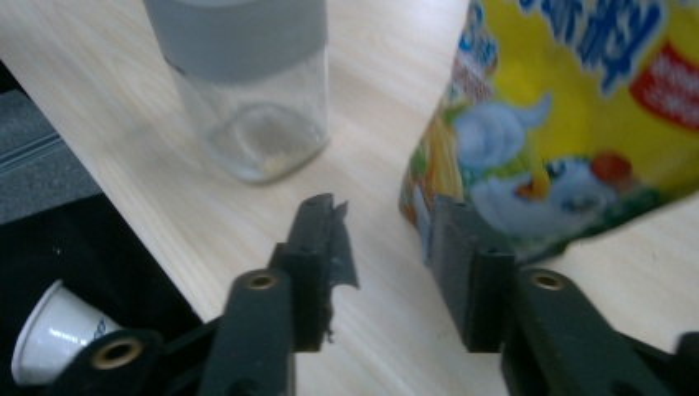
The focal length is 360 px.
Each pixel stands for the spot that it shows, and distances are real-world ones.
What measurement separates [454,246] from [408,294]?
3.57 inches

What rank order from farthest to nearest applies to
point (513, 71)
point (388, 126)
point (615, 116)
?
point (388, 126) → point (513, 71) → point (615, 116)

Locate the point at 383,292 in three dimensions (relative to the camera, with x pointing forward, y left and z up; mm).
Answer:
(169, -16, -45)

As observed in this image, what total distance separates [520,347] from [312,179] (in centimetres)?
16.2

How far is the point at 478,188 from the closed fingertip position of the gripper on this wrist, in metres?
0.045

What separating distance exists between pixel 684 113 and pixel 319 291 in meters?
0.088

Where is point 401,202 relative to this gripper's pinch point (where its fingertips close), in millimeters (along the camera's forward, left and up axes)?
(84, -20, 4)

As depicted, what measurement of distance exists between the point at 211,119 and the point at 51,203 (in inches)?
42.49

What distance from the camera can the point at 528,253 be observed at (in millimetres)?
127

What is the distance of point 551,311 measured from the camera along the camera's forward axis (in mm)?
60

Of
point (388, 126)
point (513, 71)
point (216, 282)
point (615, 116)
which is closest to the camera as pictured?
point (615, 116)

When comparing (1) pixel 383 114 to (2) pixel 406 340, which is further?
(1) pixel 383 114

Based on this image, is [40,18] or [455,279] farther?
[40,18]

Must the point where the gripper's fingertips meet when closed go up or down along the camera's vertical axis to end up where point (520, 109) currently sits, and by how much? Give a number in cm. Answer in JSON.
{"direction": "up", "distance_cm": 3.7}

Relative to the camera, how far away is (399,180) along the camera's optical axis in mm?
214

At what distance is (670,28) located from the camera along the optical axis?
76mm

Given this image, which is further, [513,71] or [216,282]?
[216,282]

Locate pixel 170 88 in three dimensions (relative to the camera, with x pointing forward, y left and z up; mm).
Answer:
(271, 136, 83)

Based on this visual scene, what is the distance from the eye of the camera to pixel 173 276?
17.3 centimetres

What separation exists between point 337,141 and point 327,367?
0.455ft

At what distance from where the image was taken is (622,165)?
0.307 ft

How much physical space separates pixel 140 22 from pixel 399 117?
0.898ft

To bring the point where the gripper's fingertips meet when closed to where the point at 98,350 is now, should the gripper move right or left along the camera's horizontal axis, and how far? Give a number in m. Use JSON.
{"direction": "left", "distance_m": 0.047}

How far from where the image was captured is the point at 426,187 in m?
0.164

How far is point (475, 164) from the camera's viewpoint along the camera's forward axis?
0.134 meters

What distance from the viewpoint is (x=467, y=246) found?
77 mm

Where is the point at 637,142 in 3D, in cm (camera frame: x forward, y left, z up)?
(8.9, -7.2, 1.4)
